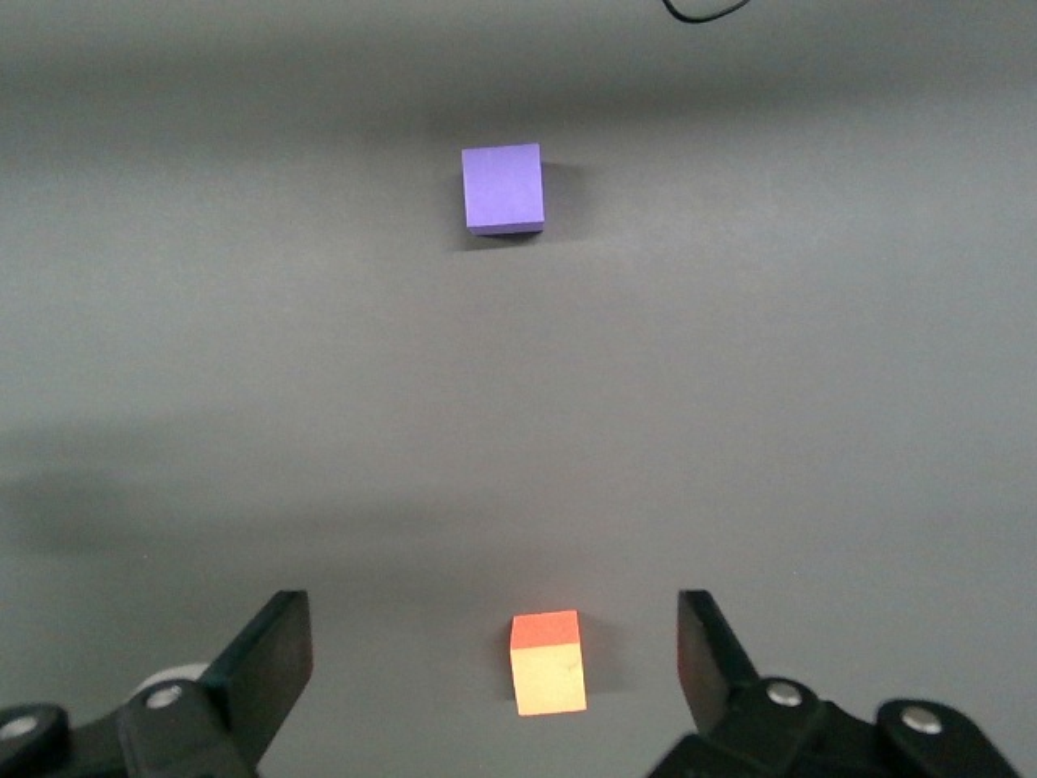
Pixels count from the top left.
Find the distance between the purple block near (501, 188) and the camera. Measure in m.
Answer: 0.494 m
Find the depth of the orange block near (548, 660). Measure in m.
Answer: 0.538 m
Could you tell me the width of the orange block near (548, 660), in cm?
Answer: 6.1 cm
